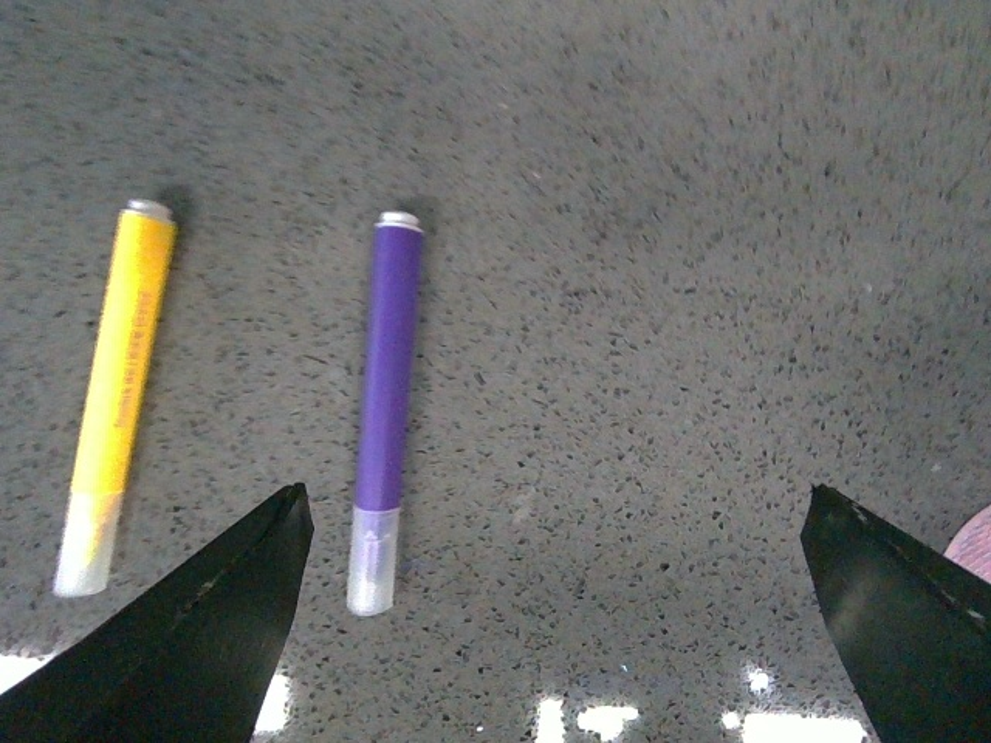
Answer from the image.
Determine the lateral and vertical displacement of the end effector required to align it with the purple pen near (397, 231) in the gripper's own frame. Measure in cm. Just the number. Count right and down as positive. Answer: (-4.1, -1.0)
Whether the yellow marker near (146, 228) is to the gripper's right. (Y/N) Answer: N.
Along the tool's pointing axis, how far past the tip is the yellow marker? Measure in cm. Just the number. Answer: 12.1
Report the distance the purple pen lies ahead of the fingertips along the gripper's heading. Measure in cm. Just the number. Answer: 12.3
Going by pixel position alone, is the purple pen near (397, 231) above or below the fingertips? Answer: Above.
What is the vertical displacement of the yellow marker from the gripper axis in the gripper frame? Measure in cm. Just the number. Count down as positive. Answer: -1.2
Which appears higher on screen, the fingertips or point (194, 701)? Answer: The fingertips.
